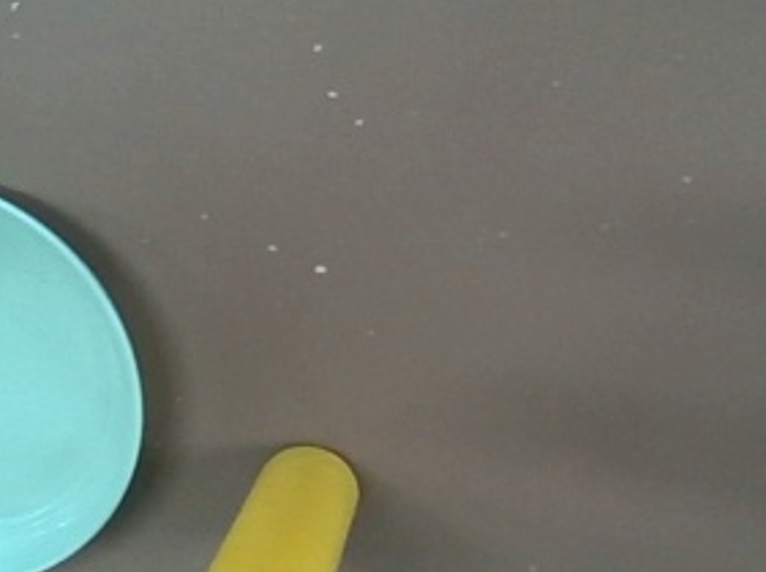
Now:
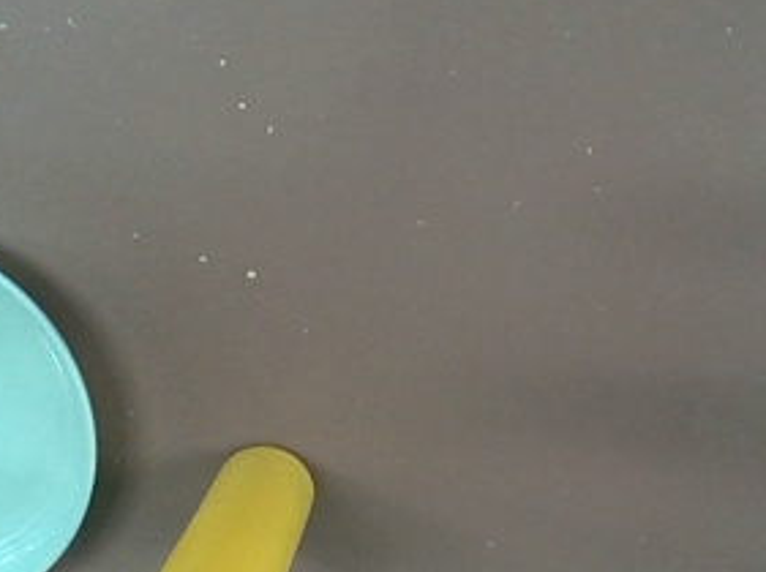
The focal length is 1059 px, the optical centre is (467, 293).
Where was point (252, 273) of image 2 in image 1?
[321, 268]
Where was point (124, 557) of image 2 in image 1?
[152, 543]
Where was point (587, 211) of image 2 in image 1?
[677, 241]
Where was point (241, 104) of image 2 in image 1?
[331, 93]
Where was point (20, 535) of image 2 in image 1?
[49, 511]
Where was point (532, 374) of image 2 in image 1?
[599, 401]
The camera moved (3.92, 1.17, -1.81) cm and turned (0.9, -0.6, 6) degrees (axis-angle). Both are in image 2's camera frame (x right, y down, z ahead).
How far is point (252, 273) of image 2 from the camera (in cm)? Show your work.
In image 1: (321, 268)
Lens distortion: small
Without the rotation = (321, 268) rotated by (-0.9, 0.6, -6) degrees = (331, 299)
Shift in x = 331 − 252 = 79 px
Pixels from centre = 331 − 467 = -136 px
Depth = (focal length × move right − pixels from centre × move ahead) ÷ shift = (1059 × 3.92 − (-136) × (-1.81)) ÷ 79 = (4151.28 − 246.16) ÷ 79 = 3905.12 ÷ 79 = 49.4 cm
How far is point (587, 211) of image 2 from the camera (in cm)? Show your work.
In image 1: (677, 241)
Lens distortion: small
Without the rotation = (677, 241) rotated by (-0.9, 0.6, -6) degrees = (683, 235)
Shift in x = 683 − 587 = 96 px
Pixels from centre = 683 − 467 = 216 px
Depth = (focal length × move right − pixels from centre × move ahead) ÷ shift = (1059 × 3.92 − 216 × (-1.81)) ÷ 96 = (4151.28 − (-390.96)) ÷ 96 = 4542.24 ÷ 96 = 47.3 cm
